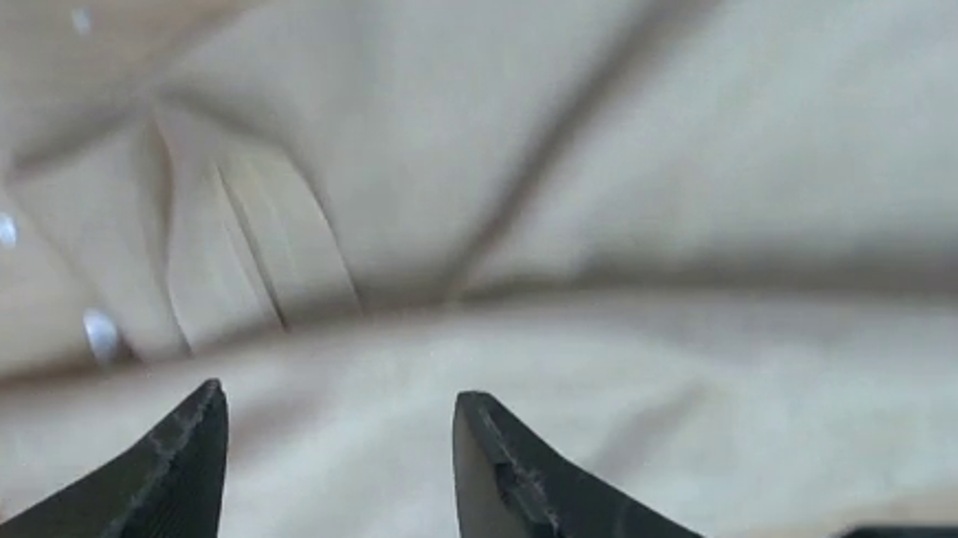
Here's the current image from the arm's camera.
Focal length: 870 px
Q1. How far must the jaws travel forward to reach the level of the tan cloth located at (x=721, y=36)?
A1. ~12.2 cm

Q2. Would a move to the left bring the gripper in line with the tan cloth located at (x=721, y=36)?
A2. no

